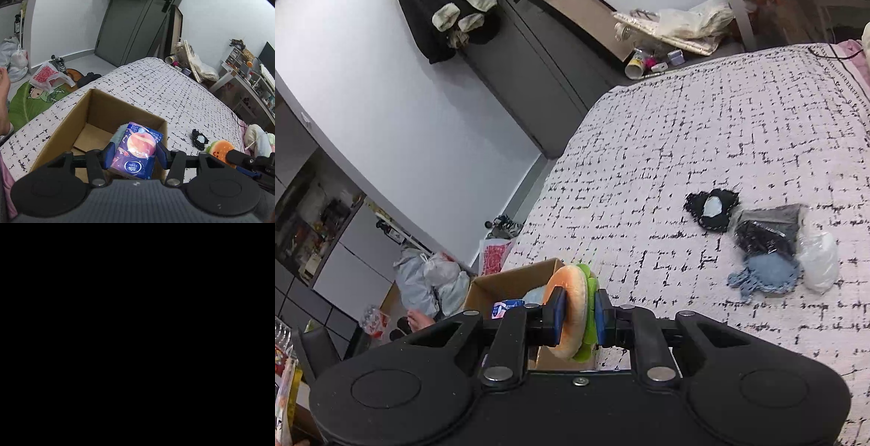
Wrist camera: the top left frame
Where along the depth axis is the spot at pixel [81, 38], counting from the camera, in centimetres? 114.0 cm
Could you tell me how far apart the fluffy grey-blue ball at [118, 133] and the blue tissue pack at [135, 151] really are, in centimetres? 7.5 cm
Looking at this photo, is the open cardboard box at [77, 110] farther from the camera than the blue tissue pack at [135, 151]? yes
I'm trying to figure out if the spot at pixel [92, 126] or the fluffy grey-blue ball at [118, 133] is closer to the camera. Which? the fluffy grey-blue ball at [118, 133]
Less than 10 cm from the camera: is that where the spot at pixel [128, 157] is? no
Could you check which is nearer to the camera, the spot at pixel [217, 27] or the spot at pixel [59, 131]? the spot at pixel [59, 131]
